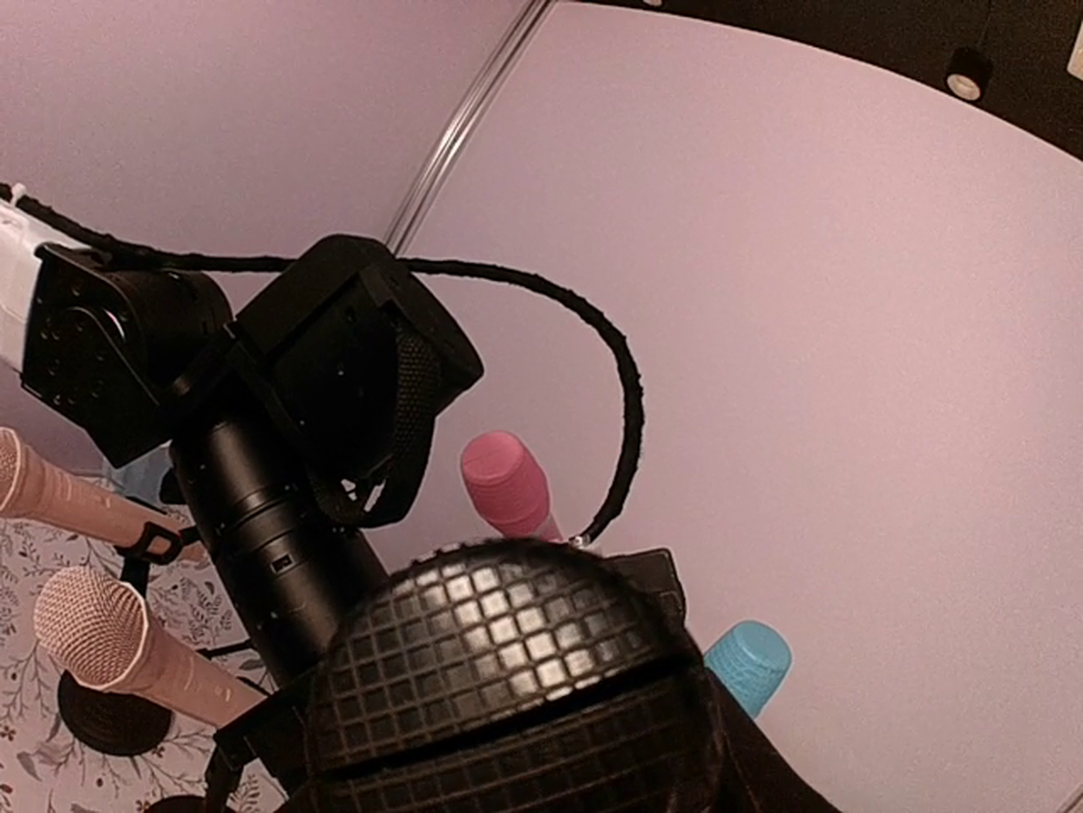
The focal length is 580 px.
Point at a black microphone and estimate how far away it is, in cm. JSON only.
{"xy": [510, 669], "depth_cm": 6.2}
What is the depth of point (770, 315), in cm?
58.3
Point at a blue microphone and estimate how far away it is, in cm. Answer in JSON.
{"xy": [745, 666], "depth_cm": 24.3}
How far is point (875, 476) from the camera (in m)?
0.51
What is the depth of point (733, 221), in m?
0.61
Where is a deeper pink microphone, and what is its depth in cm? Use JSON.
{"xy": [510, 485], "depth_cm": 30.7}
